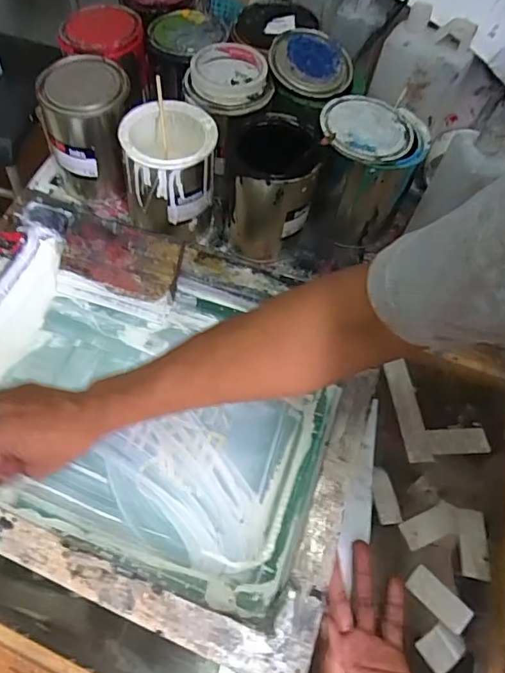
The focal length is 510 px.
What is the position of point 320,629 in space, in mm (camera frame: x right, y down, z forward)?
(49, 225, 410)

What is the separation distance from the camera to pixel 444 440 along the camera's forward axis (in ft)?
1.89

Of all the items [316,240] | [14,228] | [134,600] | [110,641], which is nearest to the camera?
[134,600]

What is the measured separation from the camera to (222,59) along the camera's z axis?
627 millimetres

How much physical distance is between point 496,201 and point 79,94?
53.9cm

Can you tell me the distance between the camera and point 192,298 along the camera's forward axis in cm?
59.7

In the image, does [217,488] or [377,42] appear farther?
[377,42]

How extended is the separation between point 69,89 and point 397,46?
1.312ft

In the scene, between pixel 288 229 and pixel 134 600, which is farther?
pixel 288 229

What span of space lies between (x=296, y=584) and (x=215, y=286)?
31.0cm

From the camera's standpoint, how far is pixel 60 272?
22.91 inches

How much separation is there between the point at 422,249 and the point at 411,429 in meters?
0.29

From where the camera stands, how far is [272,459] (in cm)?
50.7

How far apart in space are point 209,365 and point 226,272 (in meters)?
0.19

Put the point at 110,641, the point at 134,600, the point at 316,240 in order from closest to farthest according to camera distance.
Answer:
the point at 134,600, the point at 110,641, the point at 316,240

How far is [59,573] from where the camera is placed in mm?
409

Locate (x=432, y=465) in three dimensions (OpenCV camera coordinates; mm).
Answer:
(186, 134, 565)

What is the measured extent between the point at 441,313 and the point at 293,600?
252mm

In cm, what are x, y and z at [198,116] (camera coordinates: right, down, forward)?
(-6.5, -25.5, 58.0)

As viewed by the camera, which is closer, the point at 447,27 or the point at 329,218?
the point at 447,27

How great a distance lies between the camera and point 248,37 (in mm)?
688

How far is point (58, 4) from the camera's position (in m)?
0.98

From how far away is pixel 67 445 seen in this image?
0.43 meters
